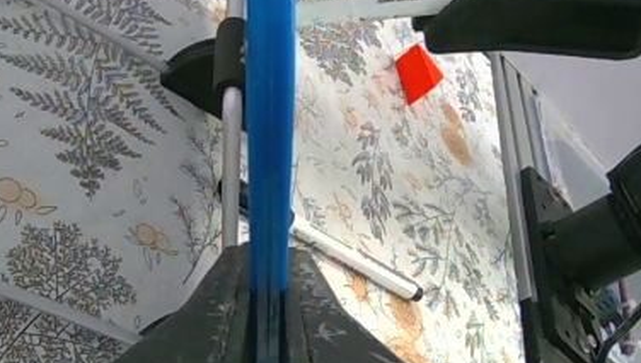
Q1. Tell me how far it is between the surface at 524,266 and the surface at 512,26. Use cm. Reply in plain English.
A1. The surface at 512,26 lies at a distance from the surface at 524,266 of about 31.8 centimeters.

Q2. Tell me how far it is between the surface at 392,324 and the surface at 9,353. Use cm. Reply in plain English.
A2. The surface at 9,353 lies at a distance from the surface at 392,324 of about 21.9 centimeters.

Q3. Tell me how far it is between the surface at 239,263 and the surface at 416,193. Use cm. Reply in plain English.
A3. The surface at 416,193 lies at a distance from the surface at 239,263 of about 38.2 centimeters.

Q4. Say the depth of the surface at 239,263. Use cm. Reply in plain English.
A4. The camera's distance to the surface at 239,263 comes out to 12.9 centimeters.

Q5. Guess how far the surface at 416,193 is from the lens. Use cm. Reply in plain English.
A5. Along the camera's viewing axis, the surface at 416,193 is 50.2 centimeters out.

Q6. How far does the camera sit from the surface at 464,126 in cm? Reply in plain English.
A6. The depth of the surface at 464,126 is 63.6 centimeters.

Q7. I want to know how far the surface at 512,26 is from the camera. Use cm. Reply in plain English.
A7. In this image, the depth of the surface at 512,26 is roughly 27.8 centimeters.

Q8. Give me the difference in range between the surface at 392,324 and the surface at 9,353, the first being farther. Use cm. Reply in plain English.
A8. Relative to the surface at 9,353, the surface at 392,324 is further back by 17.0 centimeters.

